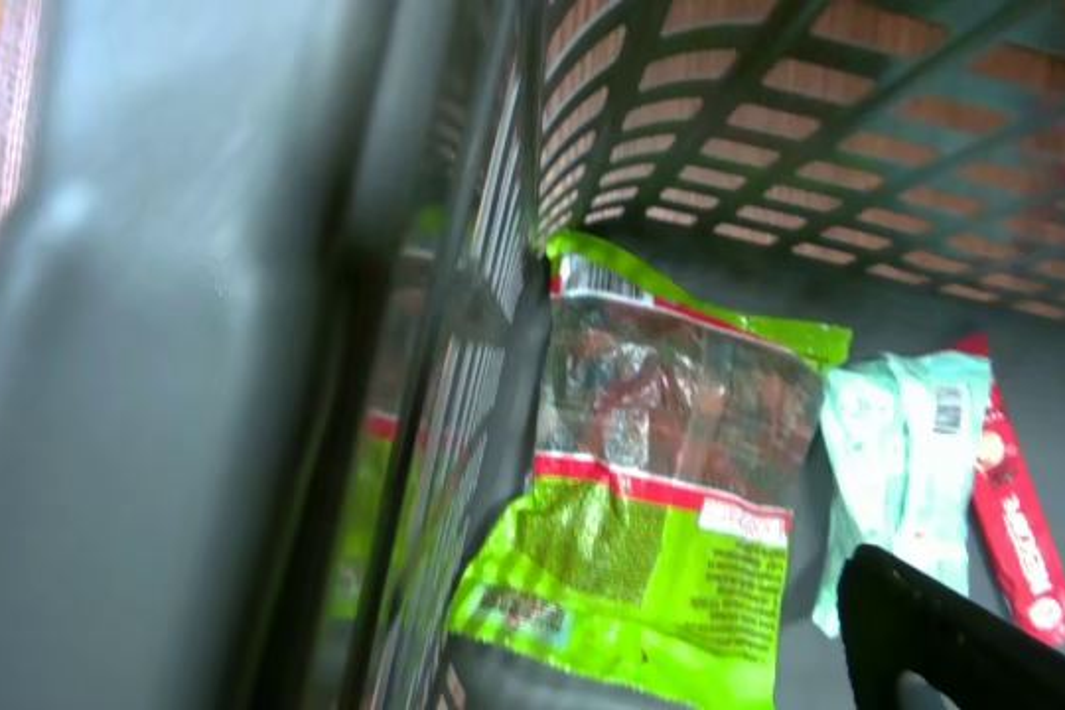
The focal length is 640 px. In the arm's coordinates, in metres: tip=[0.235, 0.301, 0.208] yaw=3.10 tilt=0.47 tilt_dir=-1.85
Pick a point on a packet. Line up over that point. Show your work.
Packet: pixel (1008, 513)
Where the gripper would land: (494, 436)
Offset right in the image ≈ 0.244 m
Offset up in the image ≈ -0.039 m
Image right, in the arm's axes = (cos(yaw), sin(yaw)) = (cos(3.10), sin(3.10)) = (-0.999, 0.042)
Image up, in the arm's axes = (-sin(yaw), cos(yaw)) = (-0.042, -0.999)
Move = offset right × image right + offset up × image up = 0.244 × (-0.999, 0.042) + (-0.039) × (-0.042, -0.999) = (-0.242, 0.049) m
New position = tip + move = (0.235, 0.301) + (-0.242, 0.049) = (-0.007, 0.350) m
Distance to move = √((-0.242)² + 0.049²) = 0.247 m
Lined up before the move (within 0.02 m)? 0.247 ≥ 0.02, so no
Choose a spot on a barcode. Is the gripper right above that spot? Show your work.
Barcode: pixel (947, 425)
Where the gripper would land: (494, 436)
Offset right in the image ≈ 0.199 m
Offset up in the image ≈ 0.005 m
Image right, in the arm's axes = (cos(yaw), sin(yaw)) = (cos(3.10), sin(3.10)) = (-0.999, 0.042)
Image up, in the arm's axes = (-sin(yaw), cos(yaw)) = (-0.042, -0.999)
Move = offset right × image right + offset up × image up = 0.199 × (-0.999, 0.042) + 0.005 × (-0.042, -0.999) = (-0.199, 0.003) m
New position = tip + move = (0.235, 0.301) + (-0.199, 0.003) = (0.036, 0.304) m
Distance to move = √((-0.199)² + 0.003²) = 0.199 m
Lined up (within 0.02 m)? 0.199 ≥ 0.02, so no
